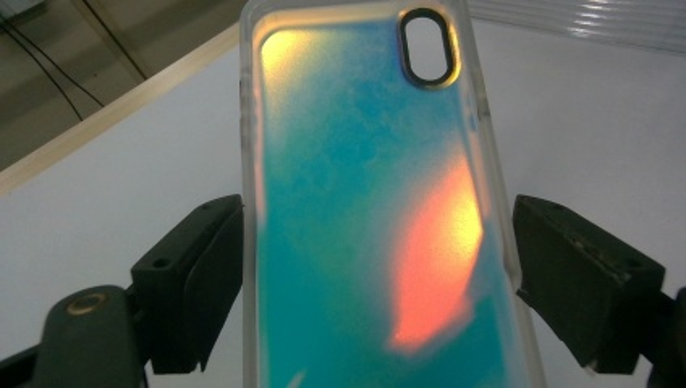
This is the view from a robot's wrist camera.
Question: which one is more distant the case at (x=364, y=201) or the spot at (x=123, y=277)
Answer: The spot at (x=123, y=277) sits farther back.

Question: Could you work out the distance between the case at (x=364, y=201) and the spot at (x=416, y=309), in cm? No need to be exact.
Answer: ~3 cm

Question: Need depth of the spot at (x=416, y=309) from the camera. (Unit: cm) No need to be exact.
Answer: Around 8 cm.

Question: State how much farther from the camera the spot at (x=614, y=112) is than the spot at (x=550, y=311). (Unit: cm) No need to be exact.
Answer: The spot at (x=614, y=112) is 12 cm farther back.

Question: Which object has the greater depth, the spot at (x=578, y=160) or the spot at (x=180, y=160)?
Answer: I'd go with the spot at (x=180, y=160).

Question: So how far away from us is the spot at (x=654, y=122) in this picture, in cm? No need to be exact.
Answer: Roughly 19 cm from the viewpoint.

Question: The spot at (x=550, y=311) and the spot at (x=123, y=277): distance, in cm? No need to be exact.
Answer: It comes to 23 cm.

